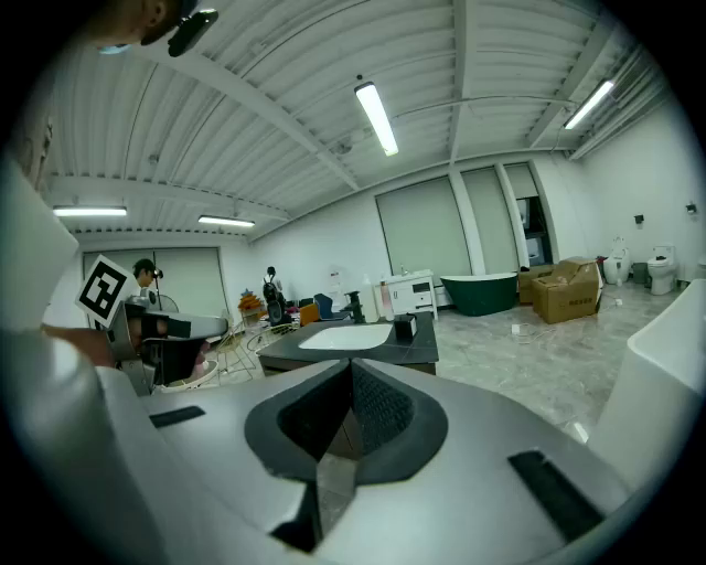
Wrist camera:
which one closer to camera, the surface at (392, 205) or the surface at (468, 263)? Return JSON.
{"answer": "surface at (468, 263)"}
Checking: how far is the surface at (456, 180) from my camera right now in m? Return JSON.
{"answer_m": 2.63}
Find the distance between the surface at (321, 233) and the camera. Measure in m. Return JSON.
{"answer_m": 3.85}
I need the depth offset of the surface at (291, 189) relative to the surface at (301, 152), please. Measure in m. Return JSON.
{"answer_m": 0.93}
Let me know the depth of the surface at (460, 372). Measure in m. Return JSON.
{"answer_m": 1.22}
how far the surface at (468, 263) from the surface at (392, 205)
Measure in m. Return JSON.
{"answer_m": 1.92}
